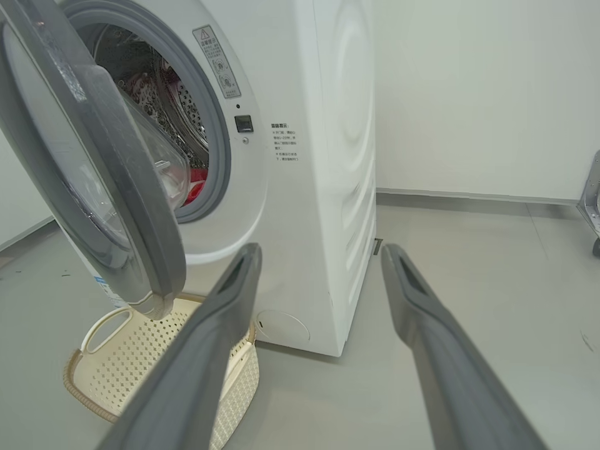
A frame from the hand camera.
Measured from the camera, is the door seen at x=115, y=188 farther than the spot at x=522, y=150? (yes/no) no
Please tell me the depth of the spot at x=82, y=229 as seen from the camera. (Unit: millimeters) The depth is 559 millimeters.
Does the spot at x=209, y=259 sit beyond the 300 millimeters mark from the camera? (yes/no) yes
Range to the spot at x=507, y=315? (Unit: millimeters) About 658 millimeters.
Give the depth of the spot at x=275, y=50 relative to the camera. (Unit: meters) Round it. The spot at x=275, y=50 sits about 0.34 meters away.
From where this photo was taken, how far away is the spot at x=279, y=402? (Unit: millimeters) That's 555 millimeters.
